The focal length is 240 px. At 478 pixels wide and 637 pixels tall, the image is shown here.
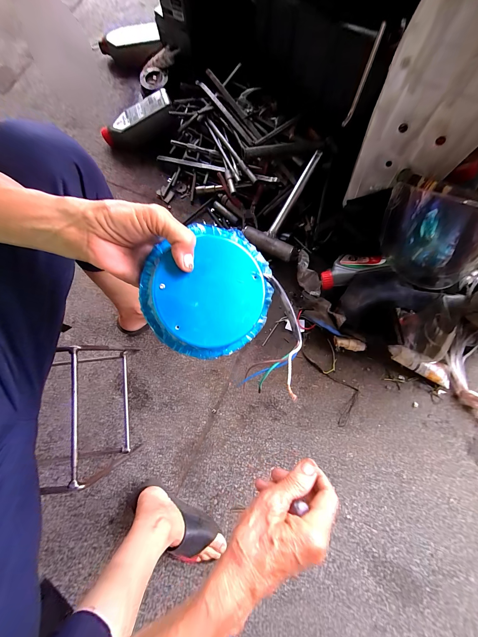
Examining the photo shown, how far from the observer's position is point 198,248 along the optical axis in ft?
0.76

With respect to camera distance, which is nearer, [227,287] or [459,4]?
[227,287]

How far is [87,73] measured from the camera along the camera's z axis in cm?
80.3

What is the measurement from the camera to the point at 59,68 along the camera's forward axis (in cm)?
81.5

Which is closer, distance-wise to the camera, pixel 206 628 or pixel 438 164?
pixel 206 628

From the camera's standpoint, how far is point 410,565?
0.55m

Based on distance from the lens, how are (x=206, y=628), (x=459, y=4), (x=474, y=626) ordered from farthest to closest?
(x=474, y=626)
(x=459, y=4)
(x=206, y=628)

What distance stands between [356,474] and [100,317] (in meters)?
0.77

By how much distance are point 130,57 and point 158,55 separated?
148 mm

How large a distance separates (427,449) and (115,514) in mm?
765

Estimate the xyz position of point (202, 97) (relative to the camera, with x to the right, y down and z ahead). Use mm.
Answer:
(-102, -621, 684)

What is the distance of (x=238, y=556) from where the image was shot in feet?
0.67

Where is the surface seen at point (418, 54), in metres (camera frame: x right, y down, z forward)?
(0.303, -0.448, 0.412)

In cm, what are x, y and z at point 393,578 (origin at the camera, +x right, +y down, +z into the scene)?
(34.3, 57.8, 54.1)

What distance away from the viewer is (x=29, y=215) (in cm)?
21.4

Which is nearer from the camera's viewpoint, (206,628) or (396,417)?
(206,628)

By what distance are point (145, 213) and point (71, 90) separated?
0.99 m

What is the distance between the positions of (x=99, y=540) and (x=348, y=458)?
61.9cm

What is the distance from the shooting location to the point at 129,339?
0.65 m

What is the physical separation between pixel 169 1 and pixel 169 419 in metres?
1.03

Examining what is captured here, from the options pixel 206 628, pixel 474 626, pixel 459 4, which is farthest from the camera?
pixel 474 626

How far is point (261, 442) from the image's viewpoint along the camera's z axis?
601 millimetres

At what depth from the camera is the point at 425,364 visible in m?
0.61
